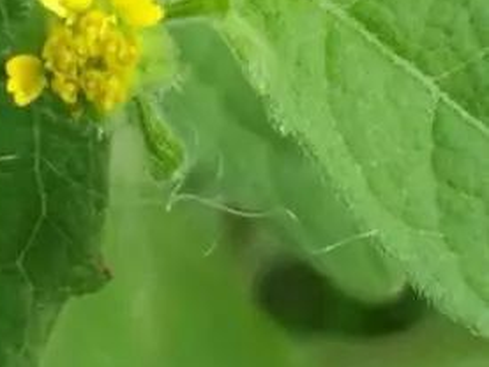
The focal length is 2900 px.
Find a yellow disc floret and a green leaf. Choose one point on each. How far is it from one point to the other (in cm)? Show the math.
Yellow disc floret: at (87, 43), depth ~ 14.9 cm
Green leaf: at (267, 168), depth ~ 19.2 cm
Gap in the image plane ~ 1.7 cm
Depth gap = 19.2 - 14.9 = 4.3 cm
Distance = sqrt(gap in the image plane**2 + depth gap**2) = sqrt(1.7**2 + 4.3**2) = 4.6 cm
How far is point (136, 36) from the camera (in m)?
0.151
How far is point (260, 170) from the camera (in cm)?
19.2
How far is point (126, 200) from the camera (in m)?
0.222
